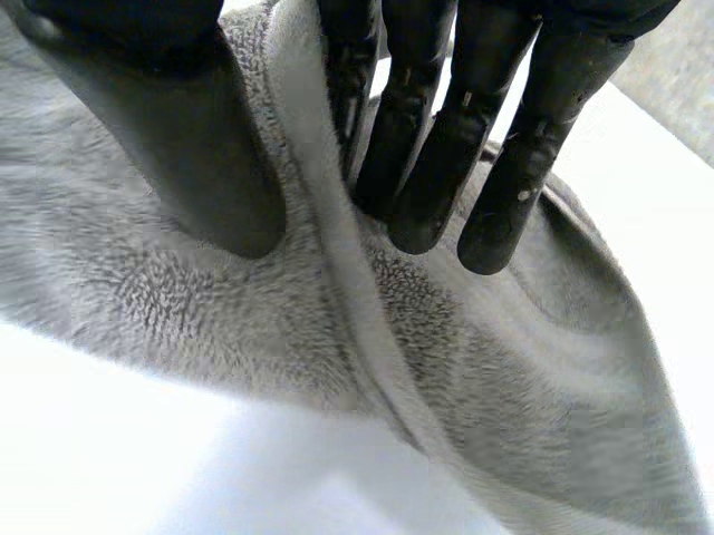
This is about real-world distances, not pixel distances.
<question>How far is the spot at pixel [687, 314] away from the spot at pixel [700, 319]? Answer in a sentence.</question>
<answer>The real-world distance between the spot at pixel [687, 314] and the spot at pixel [700, 319] is approximately 0.4 in.</answer>
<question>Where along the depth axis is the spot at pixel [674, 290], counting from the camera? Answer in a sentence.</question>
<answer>From the viewpoint of this photo, the spot at pixel [674, 290] is 14.8 in away.</answer>
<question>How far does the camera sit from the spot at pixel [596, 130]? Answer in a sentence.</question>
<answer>The camera sees the spot at pixel [596, 130] at a depth of 19.2 in.</answer>
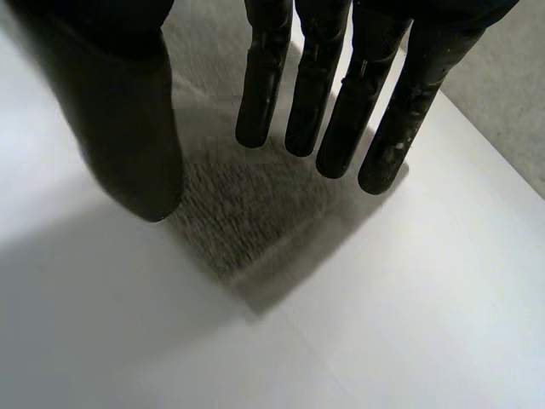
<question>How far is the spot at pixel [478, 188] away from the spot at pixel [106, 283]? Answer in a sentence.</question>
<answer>The real-world distance between the spot at pixel [478, 188] and the spot at pixel [106, 283] is approximately 16.2 in.</answer>
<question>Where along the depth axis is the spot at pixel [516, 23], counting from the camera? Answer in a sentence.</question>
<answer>From the viewpoint of this photo, the spot at pixel [516, 23] is 18.7 in away.</answer>
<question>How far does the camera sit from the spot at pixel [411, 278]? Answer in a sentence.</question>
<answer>The camera sees the spot at pixel [411, 278] at a depth of 10.0 in.</answer>
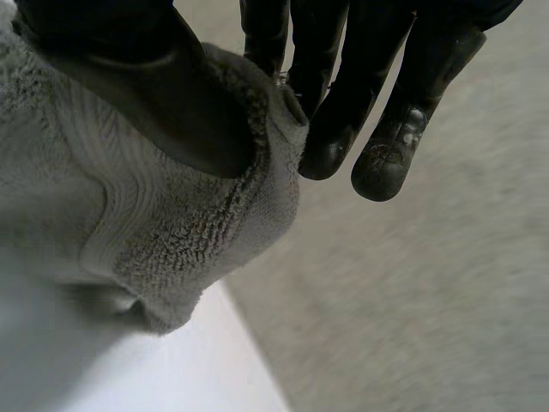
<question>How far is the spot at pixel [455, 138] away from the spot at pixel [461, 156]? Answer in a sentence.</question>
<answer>The real-world distance between the spot at pixel [455, 138] and the spot at pixel [461, 156] is approximately 1.5 in.</answer>
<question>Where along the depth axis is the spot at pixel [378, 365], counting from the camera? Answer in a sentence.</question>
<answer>From the viewpoint of this photo, the spot at pixel [378, 365] is 26.8 in away.</answer>
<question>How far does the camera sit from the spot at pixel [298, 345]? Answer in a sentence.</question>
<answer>The camera sees the spot at pixel [298, 345] at a depth of 28.3 in.</answer>
